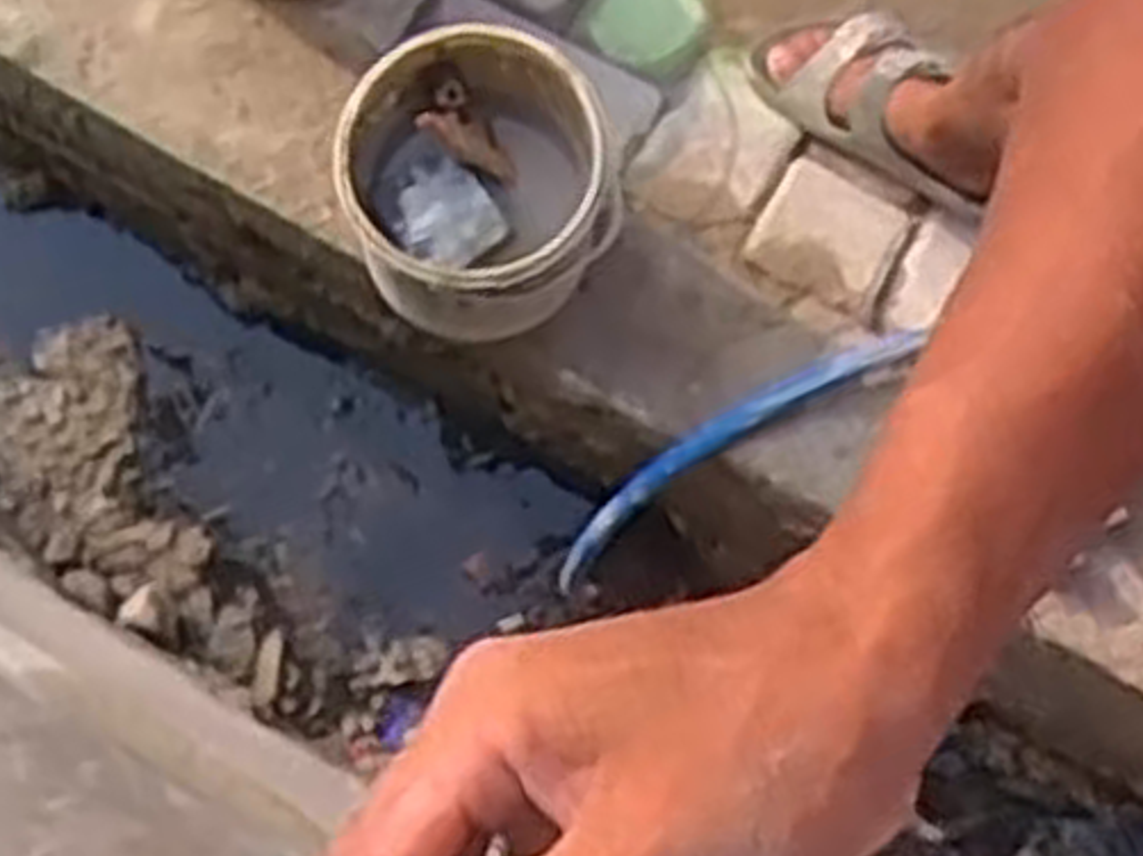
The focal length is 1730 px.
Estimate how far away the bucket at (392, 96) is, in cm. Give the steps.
Edges: (475, 21), (475, 345)
Physical span ≈ 22.9 cm
Apparent span = 345 − 21 = 324 px
Depth = focal length × physical span ÷ apparent span = 1730 × 22.9 ÷ 324 = 122.3 cm
